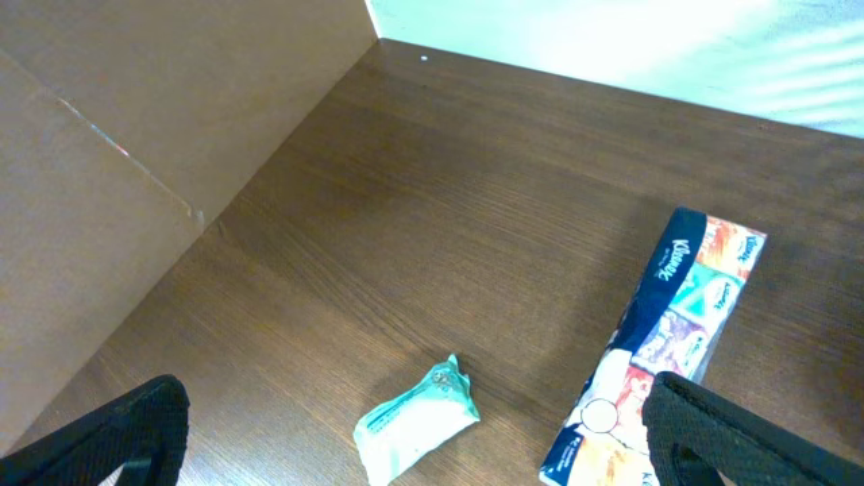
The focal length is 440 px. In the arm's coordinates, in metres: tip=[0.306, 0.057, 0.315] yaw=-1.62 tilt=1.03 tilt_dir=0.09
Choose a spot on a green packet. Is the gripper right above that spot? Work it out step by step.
Green packet: at (412, 423)
Where the gripper would land: below the image
Gap right in the image ≈ -0.082 m
Gap up in the image ≈ 0.046 m
Image right, in the arm's axes = (cos(yaw), sin(yaw)) = (cos(-1.62), sin(-1.62)) = (-0.049, -0.999)
Image up, in the arm's axes = (-sin(yaw), cos(yaw)) = (0.999, -0.049)
Move = gap right * image right + gap up * image up = -0.082 * (-0.049, -0.999) + 0.046 * (0.999, -0.049) = (0.050, 0.080) m
Goal = tip + move = (0.306, 0.057) + (0.050, 0.080) = (0.356, 0.137) m
Distance to move = sqrt(0.050^2 + 0.080^2) = 0.094 m
Lined up (within 0.02 m)? 0.094 >= 0.02, so no
